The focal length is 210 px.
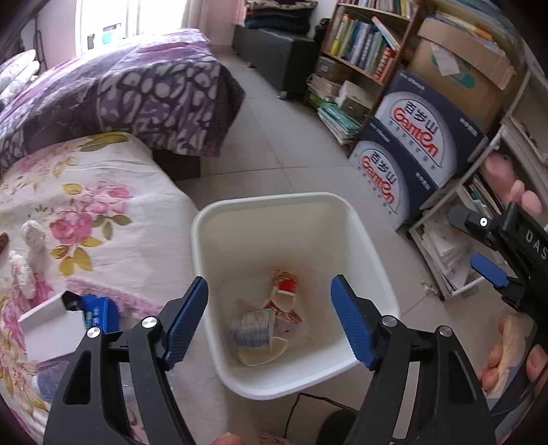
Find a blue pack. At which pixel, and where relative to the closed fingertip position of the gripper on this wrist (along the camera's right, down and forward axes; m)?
(98,312), offset (-0.156, 0.043, 0.002)

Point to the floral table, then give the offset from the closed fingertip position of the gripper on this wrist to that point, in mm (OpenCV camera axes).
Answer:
[103,212], offset (-214, -53, 79)

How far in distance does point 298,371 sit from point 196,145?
44.3 centimetres

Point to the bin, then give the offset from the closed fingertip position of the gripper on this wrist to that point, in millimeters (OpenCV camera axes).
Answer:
(295, 212), offset (36, -55, 167)

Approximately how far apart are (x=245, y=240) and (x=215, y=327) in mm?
154

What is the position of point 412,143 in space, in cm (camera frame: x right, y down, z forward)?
(45.3, -26.5, 52.2)

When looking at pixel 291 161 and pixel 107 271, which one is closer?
pixel 107 271

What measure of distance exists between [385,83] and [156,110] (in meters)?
0.72

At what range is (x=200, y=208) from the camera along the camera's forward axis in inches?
21.77

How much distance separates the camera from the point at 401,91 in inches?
19.15

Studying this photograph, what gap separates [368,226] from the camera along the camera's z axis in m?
0.64

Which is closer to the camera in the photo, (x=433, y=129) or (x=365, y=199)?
(x=433, y=129)

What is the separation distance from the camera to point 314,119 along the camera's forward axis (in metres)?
0.98

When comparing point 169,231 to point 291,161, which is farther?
point 291,161

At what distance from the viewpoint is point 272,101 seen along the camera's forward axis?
40.07 inches

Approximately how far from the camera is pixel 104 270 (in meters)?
0.17

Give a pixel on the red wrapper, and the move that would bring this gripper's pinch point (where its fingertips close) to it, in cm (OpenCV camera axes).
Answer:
(285,287), offset (3.2, 8.7, 28.1)

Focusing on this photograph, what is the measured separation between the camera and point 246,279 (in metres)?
0.44

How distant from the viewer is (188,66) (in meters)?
0.33

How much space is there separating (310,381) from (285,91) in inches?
47.71

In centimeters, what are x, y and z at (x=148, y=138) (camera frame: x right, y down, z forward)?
(-26.7, -19.4, 38.0)

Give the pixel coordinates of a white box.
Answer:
(48, 325)
